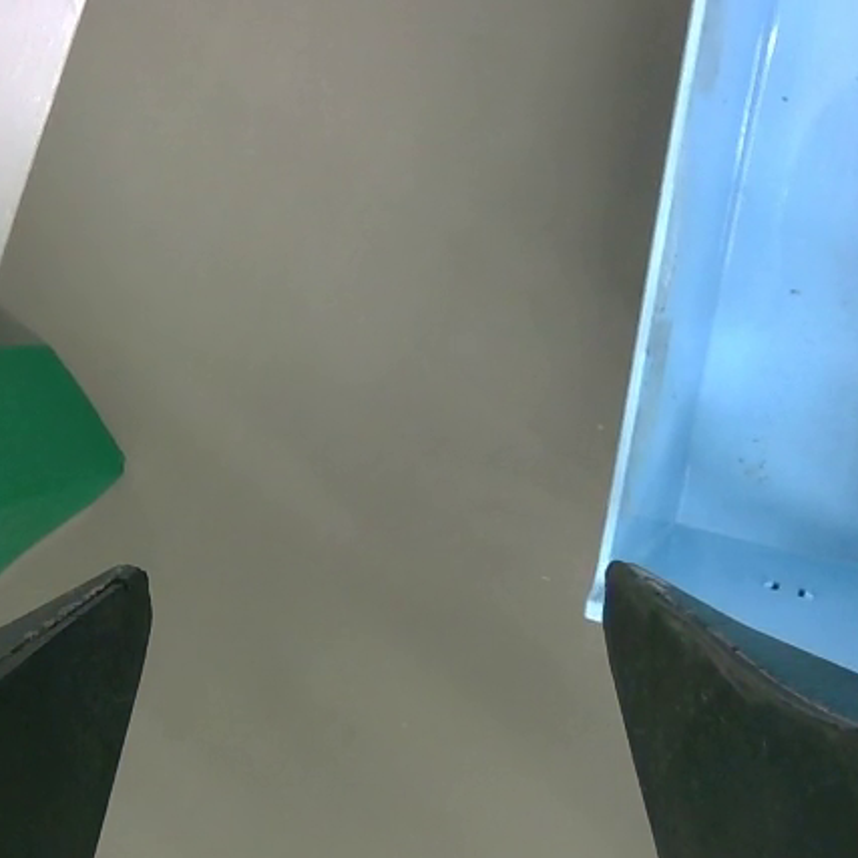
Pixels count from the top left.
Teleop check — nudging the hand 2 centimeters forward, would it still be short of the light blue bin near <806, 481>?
Yes
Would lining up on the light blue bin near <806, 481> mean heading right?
Yes
